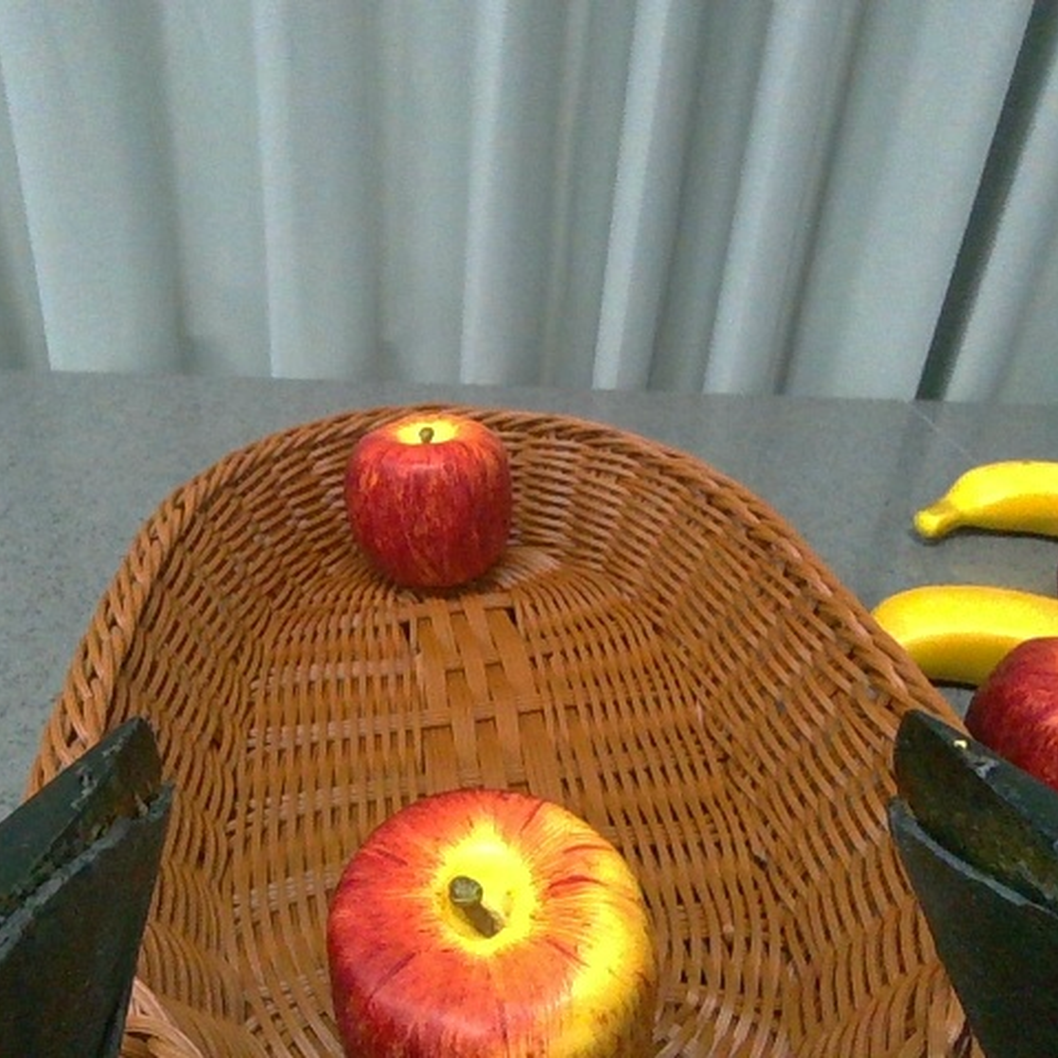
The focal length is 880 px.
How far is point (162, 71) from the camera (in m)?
0.593
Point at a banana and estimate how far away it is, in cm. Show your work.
Location: (1041, 497)
Endpoints: (1026, 461), (1026, 532)
Size in pixels = 532 − 461 = 71 px
Actual size ≈ 3.8 cm
Depth = focal length × actual size / size in pixels = 880 × 3.8 / 71 = 47.1 cm
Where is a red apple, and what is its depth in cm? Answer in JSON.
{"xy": [1056, 704], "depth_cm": 25.9}
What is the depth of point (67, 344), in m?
0.661
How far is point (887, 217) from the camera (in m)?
0.604
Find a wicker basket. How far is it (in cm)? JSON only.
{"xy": [660, 671], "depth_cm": 33.6}
